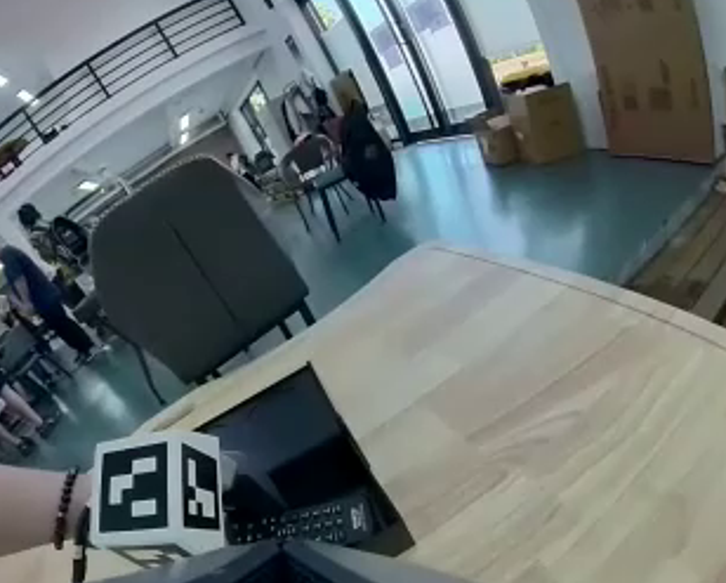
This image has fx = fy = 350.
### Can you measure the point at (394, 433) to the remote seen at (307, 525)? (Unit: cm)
Best guess: 14.8 centimeters.

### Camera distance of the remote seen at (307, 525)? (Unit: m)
0.281 meters or so.

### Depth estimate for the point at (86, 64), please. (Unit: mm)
The camera is 4195 millimeters from the point at (86, 64).

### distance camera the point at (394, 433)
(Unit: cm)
Approximately 38.9 centimeters.

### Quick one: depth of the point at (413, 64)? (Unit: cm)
Maybe 373.6 centimeters.

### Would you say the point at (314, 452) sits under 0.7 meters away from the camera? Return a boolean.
True

